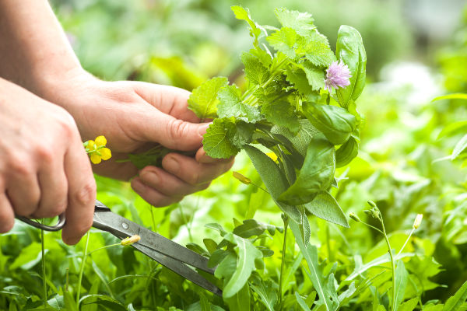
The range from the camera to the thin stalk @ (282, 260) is 57 cm.
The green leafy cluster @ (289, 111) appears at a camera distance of 54 cm.
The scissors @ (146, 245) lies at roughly 56 cm from the camera.
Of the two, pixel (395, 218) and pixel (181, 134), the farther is pixel (395, 218).
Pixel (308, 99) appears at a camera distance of 52 cm.
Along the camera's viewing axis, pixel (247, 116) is 54 cm out.
